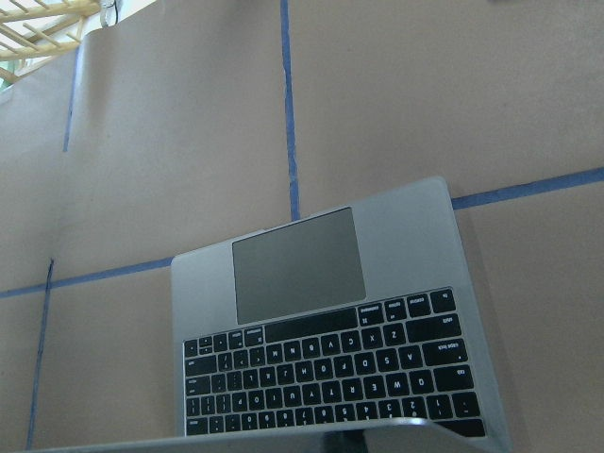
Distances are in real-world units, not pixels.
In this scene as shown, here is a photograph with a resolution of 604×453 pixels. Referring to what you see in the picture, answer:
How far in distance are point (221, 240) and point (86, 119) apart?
350 mm

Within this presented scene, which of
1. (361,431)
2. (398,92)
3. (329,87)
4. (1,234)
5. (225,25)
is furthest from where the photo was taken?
(1,234)

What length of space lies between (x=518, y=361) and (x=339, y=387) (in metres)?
0.137

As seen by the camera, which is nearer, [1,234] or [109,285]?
[109,285]

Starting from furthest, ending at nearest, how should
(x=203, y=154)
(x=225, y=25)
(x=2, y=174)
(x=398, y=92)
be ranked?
(x=2, y=174), (x=225, y=25), (x=203, y=154), (x=398, y=92)

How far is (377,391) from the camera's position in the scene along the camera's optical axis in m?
0.342

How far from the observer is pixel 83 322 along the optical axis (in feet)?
1.795

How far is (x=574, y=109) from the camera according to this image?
1.084ft

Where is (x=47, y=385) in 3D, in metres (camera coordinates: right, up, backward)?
(-0.324, -0.204, -0.552)

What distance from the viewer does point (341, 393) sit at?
0.356 meters

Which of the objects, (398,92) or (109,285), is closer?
(398,92)

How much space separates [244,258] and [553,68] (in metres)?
0.315

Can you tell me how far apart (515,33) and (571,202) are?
0.155 meters

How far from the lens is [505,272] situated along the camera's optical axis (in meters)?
0.326

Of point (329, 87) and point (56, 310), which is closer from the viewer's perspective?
point (329, 87)

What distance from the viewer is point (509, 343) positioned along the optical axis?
1.030 feet

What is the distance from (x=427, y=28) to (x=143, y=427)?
0.491m

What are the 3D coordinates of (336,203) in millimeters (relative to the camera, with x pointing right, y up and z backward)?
(31, 20, -412)

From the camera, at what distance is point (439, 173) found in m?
0.370

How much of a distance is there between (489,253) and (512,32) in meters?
0.191

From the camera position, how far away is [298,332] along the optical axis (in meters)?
0.389

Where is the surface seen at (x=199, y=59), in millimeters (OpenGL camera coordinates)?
(-133, 212, -560)

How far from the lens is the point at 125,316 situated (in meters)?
0.512
